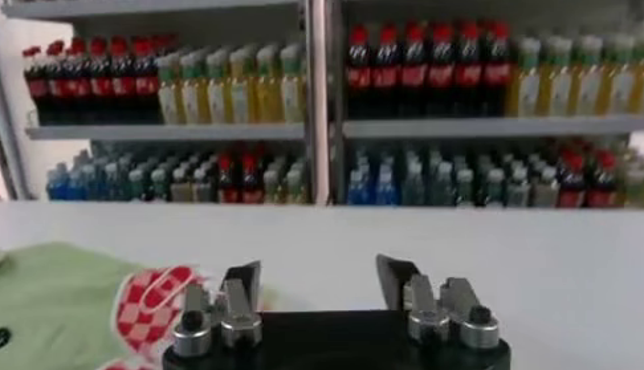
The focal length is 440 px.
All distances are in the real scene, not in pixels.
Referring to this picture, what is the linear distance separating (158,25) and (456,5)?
3.225 feet

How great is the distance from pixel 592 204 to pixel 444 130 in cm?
44.9

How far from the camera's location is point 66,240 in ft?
1.545

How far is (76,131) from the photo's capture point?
130.0 centimetres

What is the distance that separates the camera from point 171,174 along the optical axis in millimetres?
1369

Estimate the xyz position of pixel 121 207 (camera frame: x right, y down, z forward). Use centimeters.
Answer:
(-25.3, 2.8, 54.5)

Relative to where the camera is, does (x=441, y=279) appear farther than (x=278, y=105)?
No

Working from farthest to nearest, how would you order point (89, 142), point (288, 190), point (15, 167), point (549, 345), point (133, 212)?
point (15, 167), point (89, 142), point (288, 190), point (133, 212), point (549, 345)

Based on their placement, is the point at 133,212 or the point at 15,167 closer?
the point at 133,212

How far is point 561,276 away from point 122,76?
1225mm

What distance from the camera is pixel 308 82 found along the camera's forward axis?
1091 mm

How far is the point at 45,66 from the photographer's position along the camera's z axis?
1.260 meters

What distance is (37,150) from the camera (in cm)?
210.5

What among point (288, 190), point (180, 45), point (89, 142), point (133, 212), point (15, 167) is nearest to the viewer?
point (133, 212)

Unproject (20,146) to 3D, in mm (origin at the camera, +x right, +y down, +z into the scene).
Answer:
(-1485, -189, 2107)

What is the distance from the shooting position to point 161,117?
128.5 cm

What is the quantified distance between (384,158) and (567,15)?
712mm

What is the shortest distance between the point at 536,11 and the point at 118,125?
1312mm

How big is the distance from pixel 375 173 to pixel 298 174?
0.767 ft

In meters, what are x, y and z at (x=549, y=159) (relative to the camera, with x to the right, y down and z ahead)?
(0.647, -0.072, 1.262)

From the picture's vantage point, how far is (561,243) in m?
0.431

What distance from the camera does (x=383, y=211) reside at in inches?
19.88

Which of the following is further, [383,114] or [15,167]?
[15,167]
